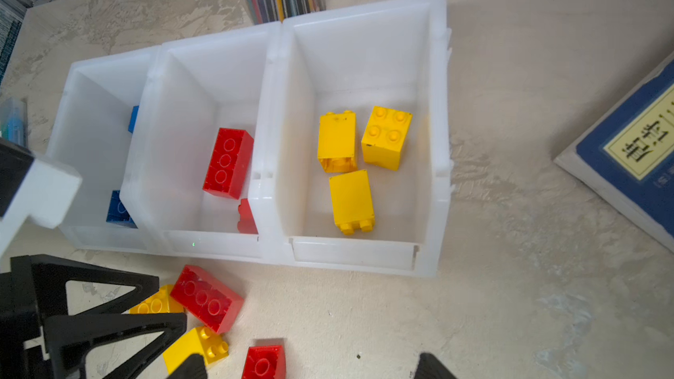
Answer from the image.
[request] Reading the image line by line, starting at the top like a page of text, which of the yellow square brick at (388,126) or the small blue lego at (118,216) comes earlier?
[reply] the yellow square brick
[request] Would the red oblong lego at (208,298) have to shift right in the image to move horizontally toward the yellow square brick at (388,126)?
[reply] yes
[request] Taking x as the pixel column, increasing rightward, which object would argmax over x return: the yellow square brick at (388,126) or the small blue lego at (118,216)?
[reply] the yellow square brick
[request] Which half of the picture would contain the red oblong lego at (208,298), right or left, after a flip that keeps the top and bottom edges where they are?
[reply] right
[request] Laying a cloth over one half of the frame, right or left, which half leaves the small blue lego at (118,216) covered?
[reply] left
